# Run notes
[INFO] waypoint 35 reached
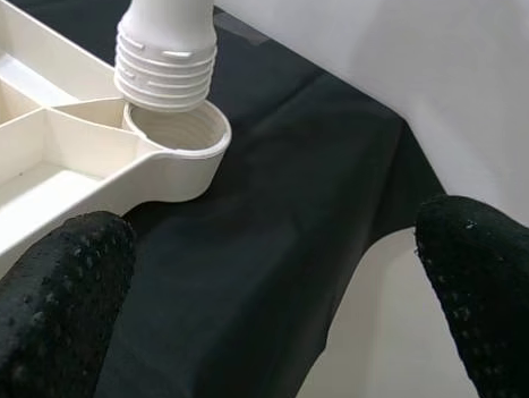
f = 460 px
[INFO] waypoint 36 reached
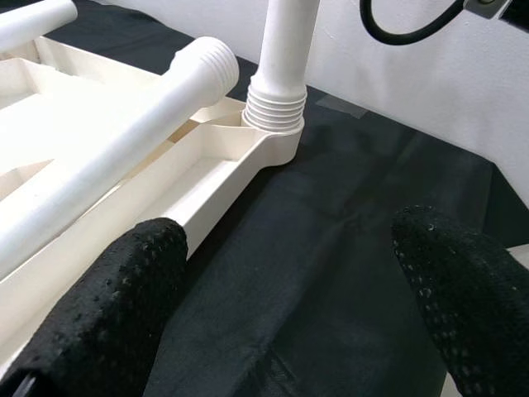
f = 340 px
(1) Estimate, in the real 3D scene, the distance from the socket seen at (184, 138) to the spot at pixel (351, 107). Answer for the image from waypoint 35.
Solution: It's about 17.8 cm.
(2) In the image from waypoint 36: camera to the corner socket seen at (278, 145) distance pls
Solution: Close to 29.0 cm.
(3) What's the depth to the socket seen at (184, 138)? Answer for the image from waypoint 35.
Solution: 26.2 cm.
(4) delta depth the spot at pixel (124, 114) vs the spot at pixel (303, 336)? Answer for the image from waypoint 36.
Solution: The spot at pixel (124, 114) is farther by 3.4 cm.
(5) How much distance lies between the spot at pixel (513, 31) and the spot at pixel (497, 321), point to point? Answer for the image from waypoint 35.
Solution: Roughly 33.3 cm.
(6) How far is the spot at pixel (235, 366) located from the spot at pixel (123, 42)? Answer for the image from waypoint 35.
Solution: 16.0 cm or so.
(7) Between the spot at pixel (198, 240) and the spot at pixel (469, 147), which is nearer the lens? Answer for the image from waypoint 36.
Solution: The spot at pixel (198, 240) is closest.
